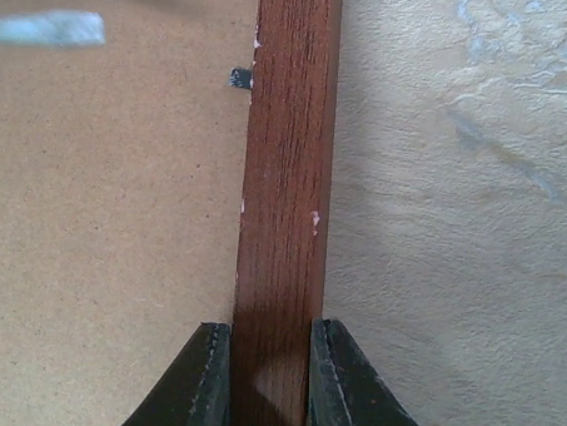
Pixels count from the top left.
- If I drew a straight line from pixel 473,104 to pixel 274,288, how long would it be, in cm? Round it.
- 6cm
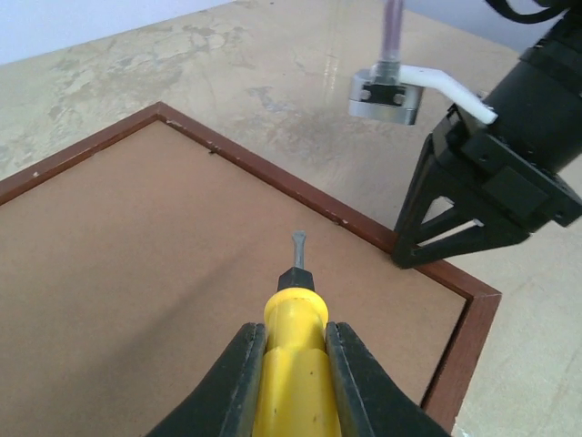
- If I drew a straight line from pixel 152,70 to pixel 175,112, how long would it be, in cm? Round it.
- 11cm
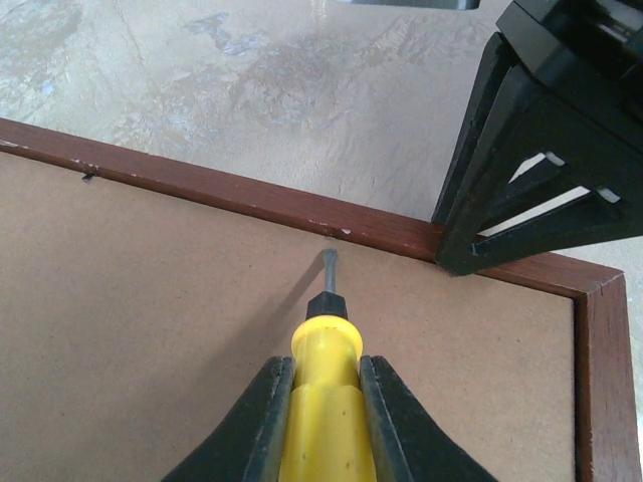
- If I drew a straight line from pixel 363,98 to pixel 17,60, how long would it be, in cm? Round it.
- 23cm
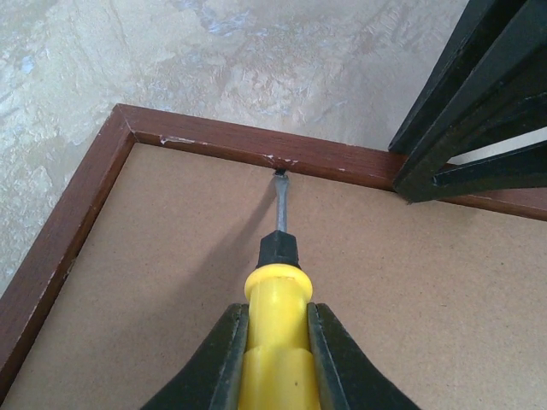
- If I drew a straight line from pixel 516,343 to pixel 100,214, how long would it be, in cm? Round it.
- 18cm
